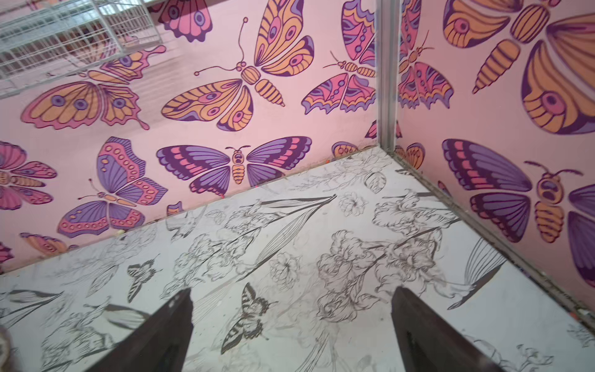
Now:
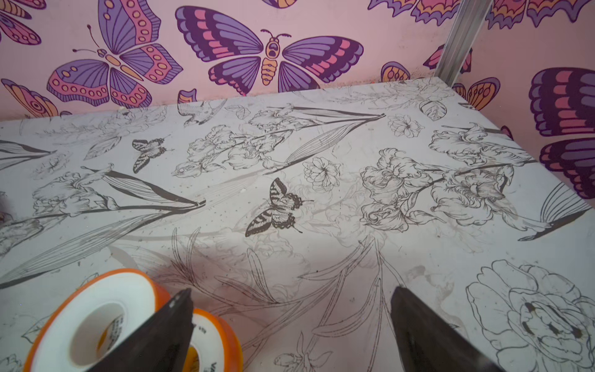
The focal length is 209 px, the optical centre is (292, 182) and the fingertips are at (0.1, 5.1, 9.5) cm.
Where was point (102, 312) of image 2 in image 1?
out of view
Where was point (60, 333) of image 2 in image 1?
out of view
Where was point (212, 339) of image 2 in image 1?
out of view
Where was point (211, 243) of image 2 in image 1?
[192, 368]
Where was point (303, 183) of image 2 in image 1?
[269, 284]
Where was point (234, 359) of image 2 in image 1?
out of view
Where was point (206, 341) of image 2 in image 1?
out of view
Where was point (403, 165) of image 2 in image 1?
[351, 246]
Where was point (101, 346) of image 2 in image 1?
out of view
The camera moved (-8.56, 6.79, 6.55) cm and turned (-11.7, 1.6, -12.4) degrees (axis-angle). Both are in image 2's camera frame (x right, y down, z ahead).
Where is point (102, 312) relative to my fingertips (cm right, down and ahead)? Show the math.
Match in image 1: out of view, so can't triangulate
Depth by eye: about 13.9 cm
Right of the camera: about -12.6 cm
Down from the camera: about 8.1 cm
Offset = (right, down, depth) - fingertips = (-12.6, 8.1, 13.9) - (0.1, 5.1, 9.5) = (-12.7, 3.0, 4.4) cm
Is that point where the fingertips would close? no
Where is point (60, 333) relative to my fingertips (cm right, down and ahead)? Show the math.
Match in image 1: out of view, so can't triangulate
Depth by eye: about 12.8 cm
Right of the camera: about -14.2 cm
Down from the camera: about 8.6 cm
Offset = (right, down, depth) - fingertips = (-14.2, 8.6, 12.8) - (0.1, 5.1, 9.5) = (-14.3, 3.5, 3.3) cm
Is that point where the fingertips would close? no
